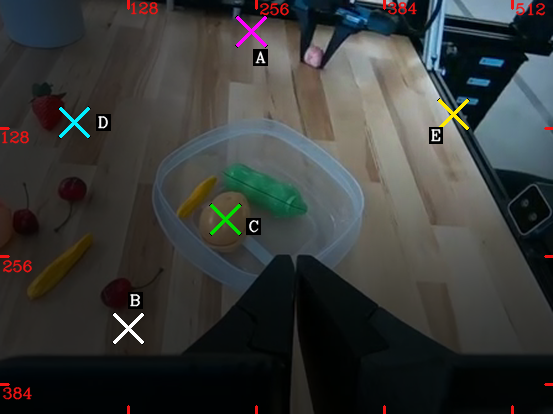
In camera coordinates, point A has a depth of 636 millimeters.
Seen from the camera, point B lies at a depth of 310 millimeters.
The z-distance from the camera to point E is 578 millimeters.
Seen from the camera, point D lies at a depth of 440 millimeters.
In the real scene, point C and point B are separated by 117 millimeters, point to point.
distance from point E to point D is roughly 499 millimeters
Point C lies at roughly 347 millimeters from the camera.
